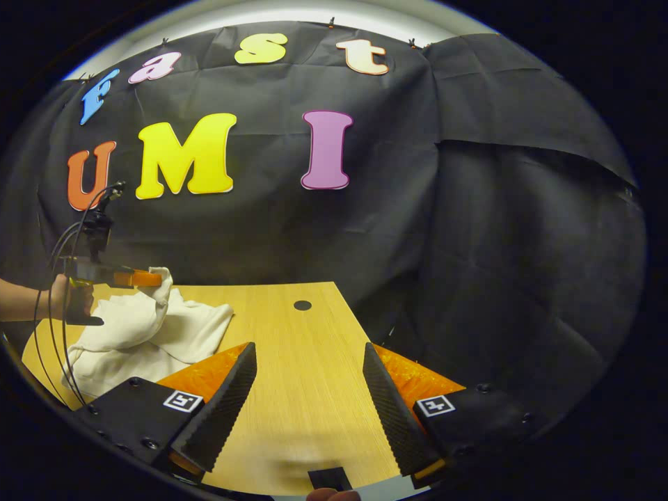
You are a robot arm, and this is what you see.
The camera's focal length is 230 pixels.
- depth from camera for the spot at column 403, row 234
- 0.792 m
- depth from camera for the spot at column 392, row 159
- 0.710 m
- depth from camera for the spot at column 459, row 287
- 0.654 m
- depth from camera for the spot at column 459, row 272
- 0.658 m
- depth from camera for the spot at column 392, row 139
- 0.684 m
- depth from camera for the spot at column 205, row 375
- 0.087 m
